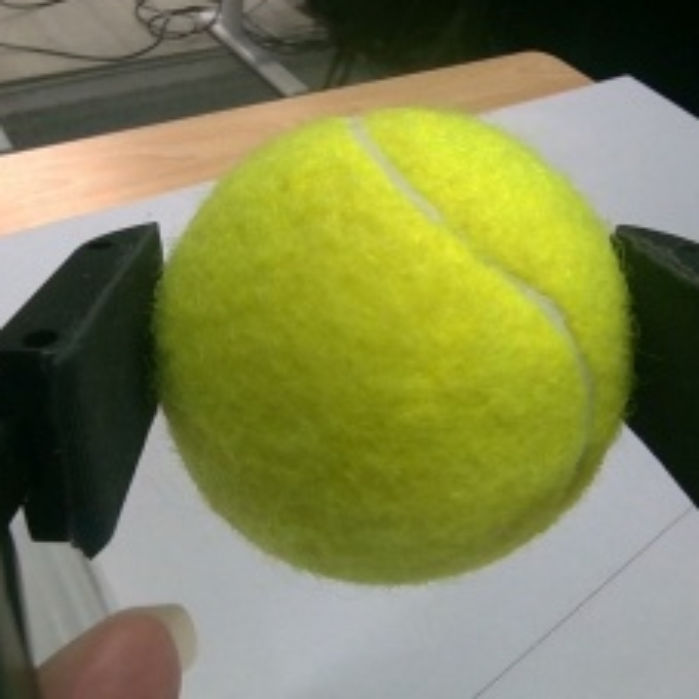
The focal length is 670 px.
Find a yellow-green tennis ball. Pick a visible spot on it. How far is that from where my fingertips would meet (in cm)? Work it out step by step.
Where the fingertips would meet: at (370, 300), depth ≈ 10.8 cm
Yellow-green tennis ball: at (392, 352), depth ≈ 6.3 cm
Forward = object depth - fingertip depth = 6.3 - 10.8 = -4.5 cm
Right of the fingertips ≈ 0.0 cm
Down from the fingertips ≈ 0.7 cm
Straight-line distance = √(forward² + right² + down²) = √((-4.5)² + 0.0² + 0.7²) = 4.6 cm
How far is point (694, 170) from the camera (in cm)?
52.7
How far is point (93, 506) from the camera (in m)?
0.08
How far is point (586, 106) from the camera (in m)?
0.57
